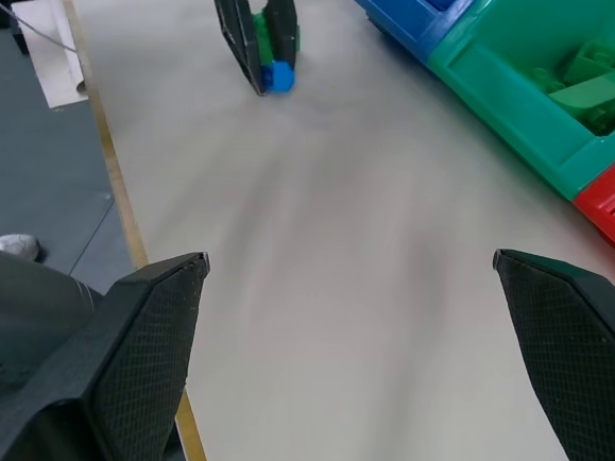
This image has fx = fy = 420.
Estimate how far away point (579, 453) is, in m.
0.071
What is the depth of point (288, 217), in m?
0.216
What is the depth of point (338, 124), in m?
0.260
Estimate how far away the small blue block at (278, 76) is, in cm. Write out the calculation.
True size ≈ 1.9 cm
Opposite edges: (262, 76), (294, 76)
Size in pixels = 294 - 262 = 32 px
Distance = focal length × true size / size in pixels = 420 × 1.9 / 32 = 24.9 cm
